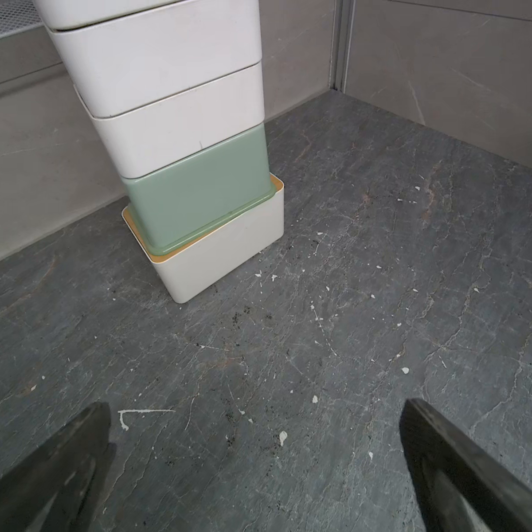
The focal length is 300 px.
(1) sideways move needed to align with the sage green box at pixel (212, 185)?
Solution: 5.4cm to the left
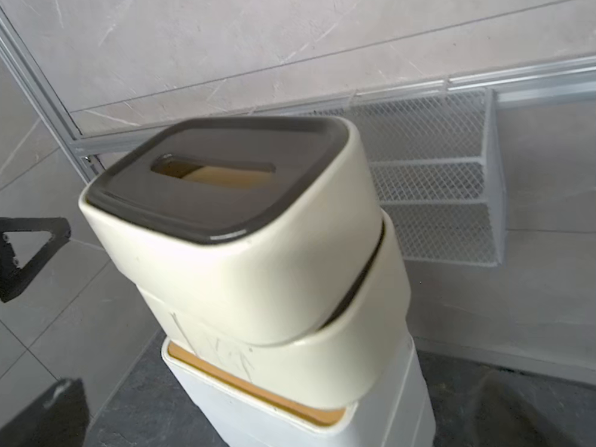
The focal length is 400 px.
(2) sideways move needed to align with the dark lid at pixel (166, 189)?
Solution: 7.5cm to the left
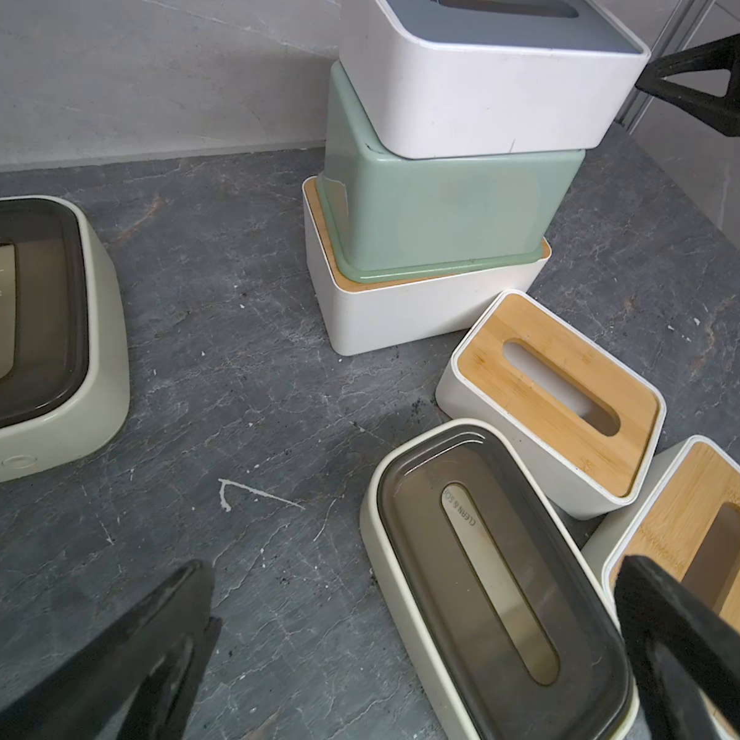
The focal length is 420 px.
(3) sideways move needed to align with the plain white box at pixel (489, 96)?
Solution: 4.2cm to the right
